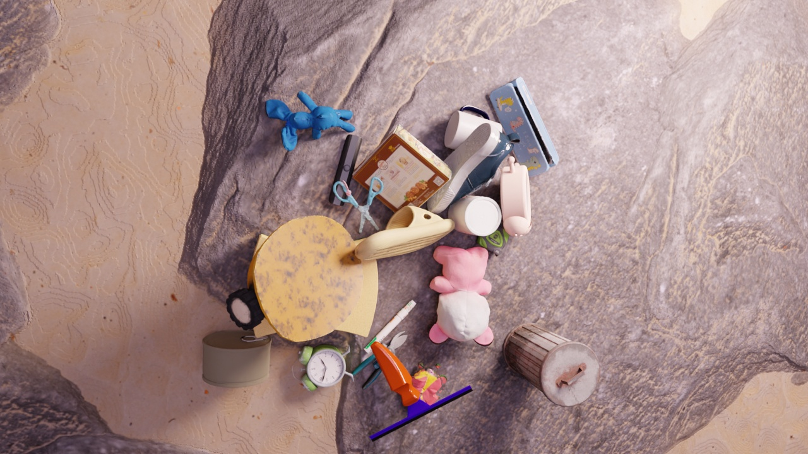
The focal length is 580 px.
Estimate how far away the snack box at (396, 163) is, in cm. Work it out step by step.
Edges: (428, 148), (379, 199)
Physical span across the view ≈ 14.3 cm
Apparent span = √((428 − 379)² + (199 − 148)²) = 71 px
Depth = focal length × physical span / apparent span = 580 × 14.3 / 71 = 116.8 cm
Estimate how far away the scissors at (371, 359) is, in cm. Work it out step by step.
Edges: (403, 331), (361, 387)
Physical span across the view ≈ 14.9 cm
Apparent span = √((403 − 361)² + (387 − 331)²) = 70 px
Depth = focal length × physical span / apparent span = 580 × 14.9 / 70 = 123.5 cm
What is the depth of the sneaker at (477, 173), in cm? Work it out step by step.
Edges: (502, 132), (429, 211)
Physical span across the view ≈ 22.0 cm
Apparent span = √((502 − 429)² + (211 − 132)²) = 108 px
Depth = focal length × physical span / apparent span = 580 × 22.0 / 108 = 118.1 cm
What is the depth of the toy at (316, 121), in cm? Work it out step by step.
Edges: (281, 135), (352, 113)
Physical span across the view ≈ 14.7 cm
Apparent span = √((352 − 281)² + (135 − 113)²) = 74 px
Depth = focal length × physical span / apparent span = 580 × 14.7 / 74 = 115.2 cm
